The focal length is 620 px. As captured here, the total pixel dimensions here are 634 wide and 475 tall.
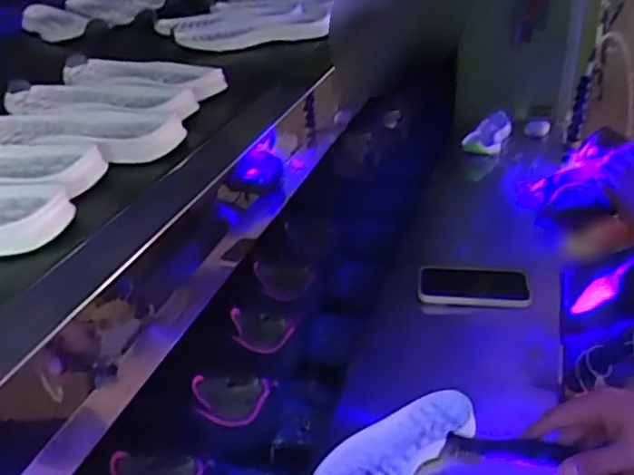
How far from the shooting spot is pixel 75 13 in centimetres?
106.7

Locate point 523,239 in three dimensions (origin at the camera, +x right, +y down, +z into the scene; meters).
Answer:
(0.408, 0.005, 1.233)

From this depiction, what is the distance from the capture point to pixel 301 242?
978mm

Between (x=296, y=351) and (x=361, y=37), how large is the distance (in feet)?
1.881

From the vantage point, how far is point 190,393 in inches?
27.45

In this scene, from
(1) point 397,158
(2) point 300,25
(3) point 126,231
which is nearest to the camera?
(3) point 126,231

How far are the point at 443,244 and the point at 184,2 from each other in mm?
649

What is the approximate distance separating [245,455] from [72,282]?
0.416m

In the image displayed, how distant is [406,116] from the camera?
4.626 ft

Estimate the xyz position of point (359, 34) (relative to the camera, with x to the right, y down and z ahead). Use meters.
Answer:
(0.074, -0.353, 1.089)

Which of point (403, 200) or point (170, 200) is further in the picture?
point (403, 200)

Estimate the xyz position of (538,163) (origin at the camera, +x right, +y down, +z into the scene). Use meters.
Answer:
(0.455, -0.152, 1.284)

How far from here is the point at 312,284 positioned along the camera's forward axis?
3.153 ft

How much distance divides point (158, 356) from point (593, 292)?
87.4cm

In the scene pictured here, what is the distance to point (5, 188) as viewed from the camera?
17.78 inches

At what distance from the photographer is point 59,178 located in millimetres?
458

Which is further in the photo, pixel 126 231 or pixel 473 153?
pixel 473 153

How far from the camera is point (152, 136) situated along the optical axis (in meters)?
0.518

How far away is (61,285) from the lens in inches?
13.90

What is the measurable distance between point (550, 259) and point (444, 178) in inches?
10.30

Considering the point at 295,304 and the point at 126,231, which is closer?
the point at 126,231

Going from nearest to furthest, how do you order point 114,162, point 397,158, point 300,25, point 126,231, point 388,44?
point 126,231, point 114,162, point 300,25, point 388,44, point 397,158

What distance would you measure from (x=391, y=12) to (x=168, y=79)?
612 mm
